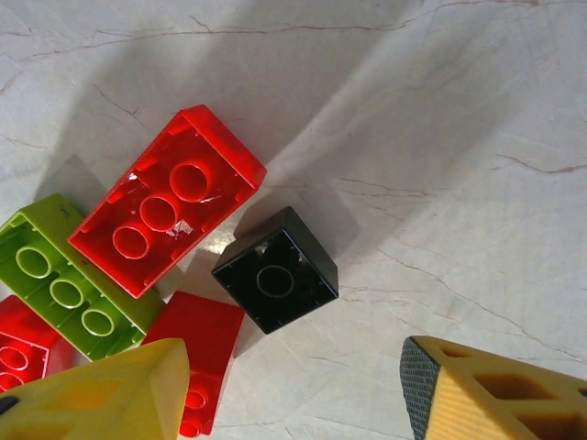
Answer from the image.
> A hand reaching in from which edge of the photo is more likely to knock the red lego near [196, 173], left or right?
left
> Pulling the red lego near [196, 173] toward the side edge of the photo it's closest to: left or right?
left
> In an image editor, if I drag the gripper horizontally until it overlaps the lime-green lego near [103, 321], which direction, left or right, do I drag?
left
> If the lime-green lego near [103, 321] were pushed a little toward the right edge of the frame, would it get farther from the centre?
no
